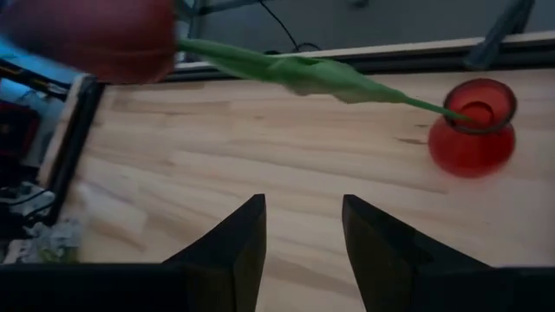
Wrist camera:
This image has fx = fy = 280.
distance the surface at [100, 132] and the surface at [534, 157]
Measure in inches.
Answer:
30.0 in
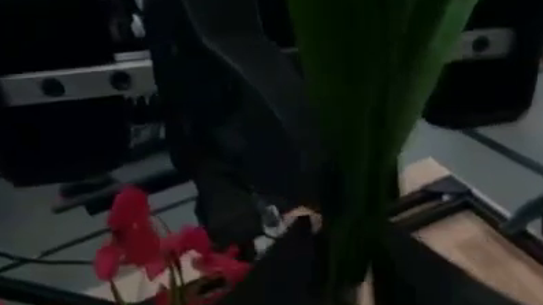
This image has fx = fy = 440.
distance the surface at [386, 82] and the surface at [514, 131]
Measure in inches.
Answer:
108.5 in
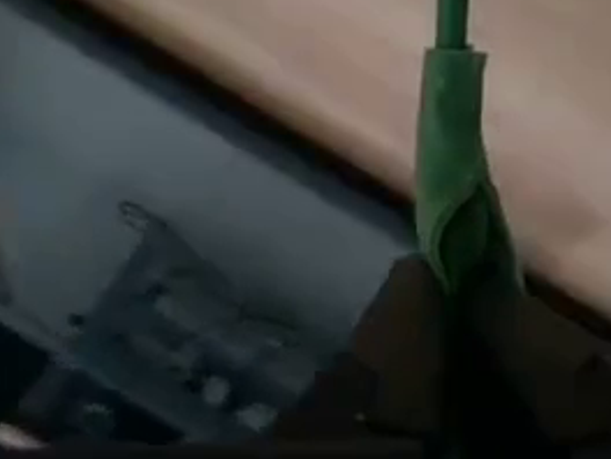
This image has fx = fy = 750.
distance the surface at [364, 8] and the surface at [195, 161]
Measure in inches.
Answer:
81.2 in
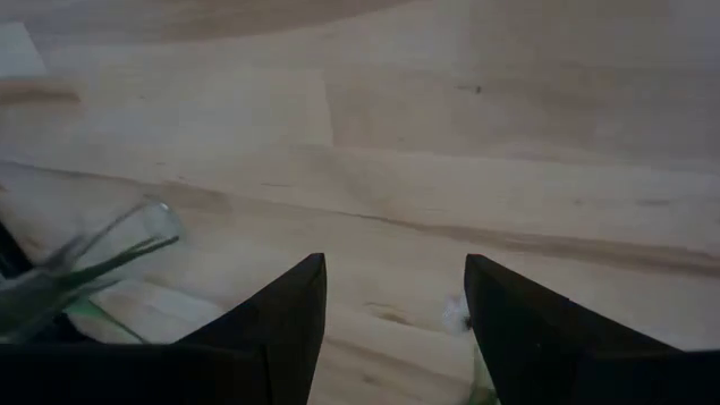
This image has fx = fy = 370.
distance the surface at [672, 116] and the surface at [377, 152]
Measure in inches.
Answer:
5.2 in
